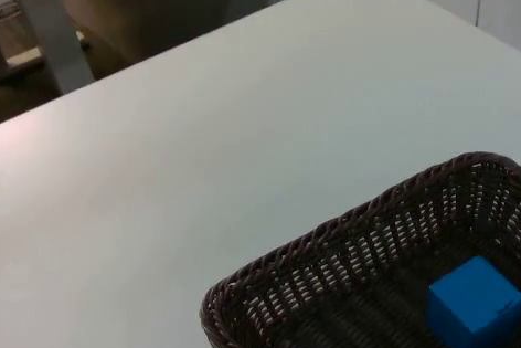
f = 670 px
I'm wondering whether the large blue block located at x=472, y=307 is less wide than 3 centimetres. No.
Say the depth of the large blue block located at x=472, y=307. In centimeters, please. 47.9
